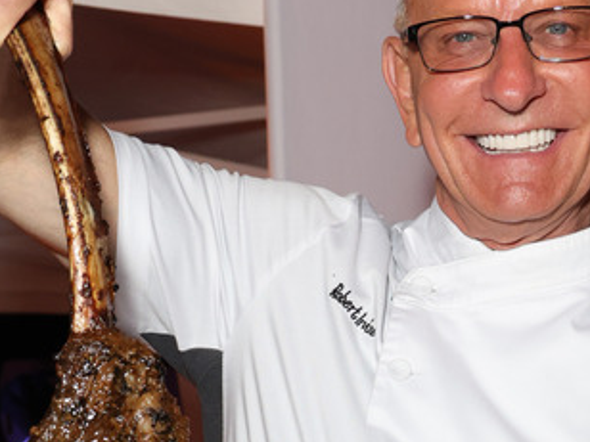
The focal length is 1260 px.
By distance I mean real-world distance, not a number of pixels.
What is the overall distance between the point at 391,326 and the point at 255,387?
9.1 inches

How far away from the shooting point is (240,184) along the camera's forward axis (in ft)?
6.68

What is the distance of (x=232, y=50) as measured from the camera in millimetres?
4690

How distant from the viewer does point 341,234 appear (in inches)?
82.1

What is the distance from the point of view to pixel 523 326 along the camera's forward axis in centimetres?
198

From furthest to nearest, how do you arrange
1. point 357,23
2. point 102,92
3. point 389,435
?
point 102,92
point 357,23
point 389,435

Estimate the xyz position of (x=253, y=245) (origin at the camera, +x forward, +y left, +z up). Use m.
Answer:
(2.03, 0.06, -0.04)

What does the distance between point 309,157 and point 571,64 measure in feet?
3.67

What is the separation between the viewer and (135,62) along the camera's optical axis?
4.77 metres

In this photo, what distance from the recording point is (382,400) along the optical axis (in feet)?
6.21

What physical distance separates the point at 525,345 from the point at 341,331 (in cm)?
29

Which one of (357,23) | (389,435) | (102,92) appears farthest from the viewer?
(102,92)

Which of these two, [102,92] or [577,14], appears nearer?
[577,14]

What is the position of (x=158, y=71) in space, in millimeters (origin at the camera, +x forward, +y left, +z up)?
(4878, 515, 566)

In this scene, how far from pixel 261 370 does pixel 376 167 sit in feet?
3.83

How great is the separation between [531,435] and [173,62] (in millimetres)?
3164

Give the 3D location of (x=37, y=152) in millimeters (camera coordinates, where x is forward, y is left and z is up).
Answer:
(1756, 347, 93)

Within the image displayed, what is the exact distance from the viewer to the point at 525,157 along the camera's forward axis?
1.94m

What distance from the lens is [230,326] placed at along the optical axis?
2.00m

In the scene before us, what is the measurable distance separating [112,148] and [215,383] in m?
0.42

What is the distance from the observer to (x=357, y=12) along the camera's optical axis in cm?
306

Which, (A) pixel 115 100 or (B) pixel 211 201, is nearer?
(B) pixel 211 201

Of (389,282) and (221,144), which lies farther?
(221,144)
